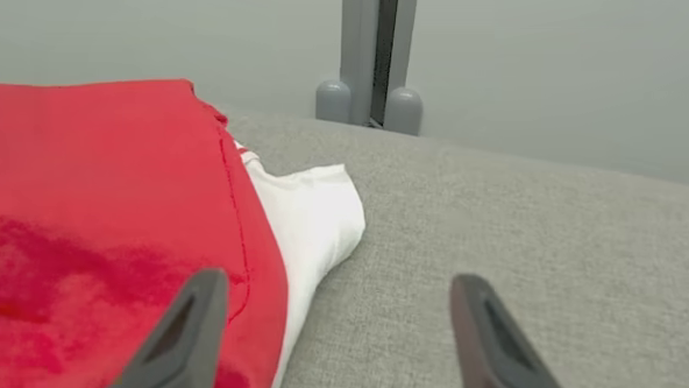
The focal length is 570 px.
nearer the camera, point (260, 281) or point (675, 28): point (260, 281)
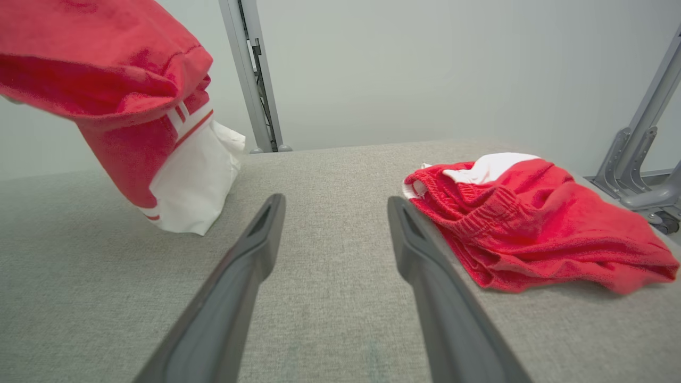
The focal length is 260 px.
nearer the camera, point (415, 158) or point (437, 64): point (415, 158)
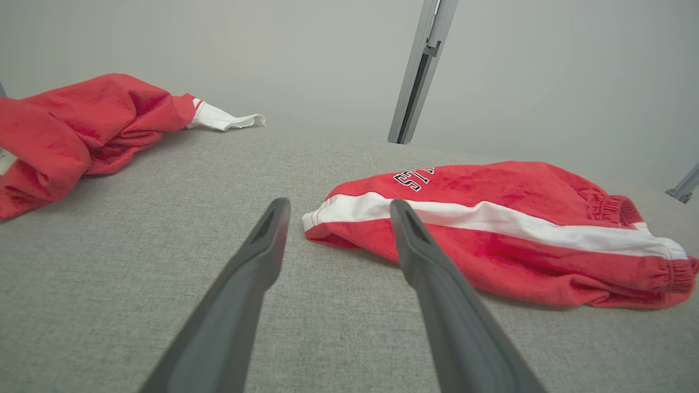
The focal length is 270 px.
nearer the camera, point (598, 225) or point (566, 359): point (566, 359)
